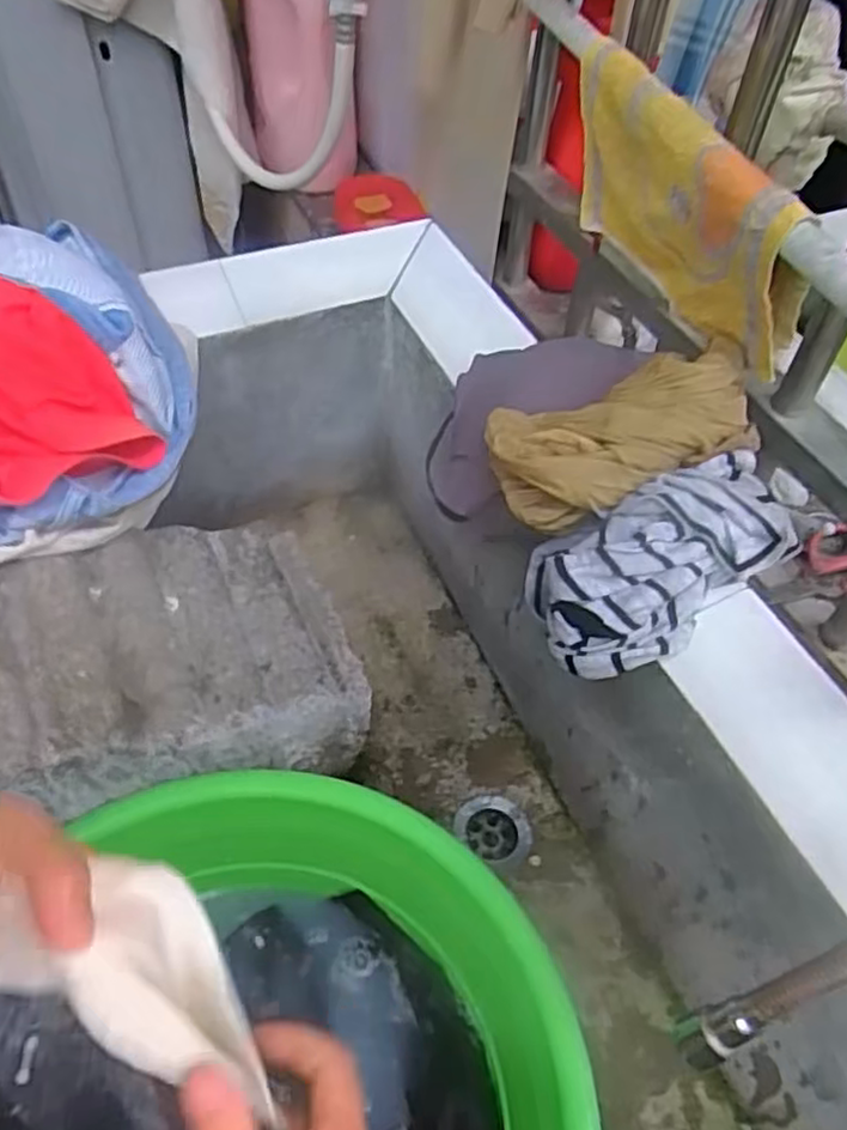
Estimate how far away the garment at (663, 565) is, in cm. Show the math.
Edge pixels: (548, 646), (788, 507)
True size ≈ 16.3 cm
Apparent size = √((788 - 548)² + (646 - 507)²) = 277 px
Focal length ≈ 820 px
Distance = focal length × true size / apparent size = 820 × 16.3 / 277 = 48.3 cm
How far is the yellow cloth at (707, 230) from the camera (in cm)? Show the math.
Edge pixels: (591, 44), (770, 380)
True size ≈ 24.3 cm
Apparent size = √((770 - 591)² + (380 - 44)²) = 381 px
Distance = focal length × true size / apparent size = 820 × 24.3 / 381 = 52.3 cm
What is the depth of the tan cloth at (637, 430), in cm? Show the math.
Edge pixels: (495, 480), (745, 393)
True size ≈ 16.2 cm
Apparent size = √((745 - 495)² + (480 - 393)²) = 265 px
Distance = focal length × true size / apparent size = 820 × 16.2 / 265 = 50.1 cm
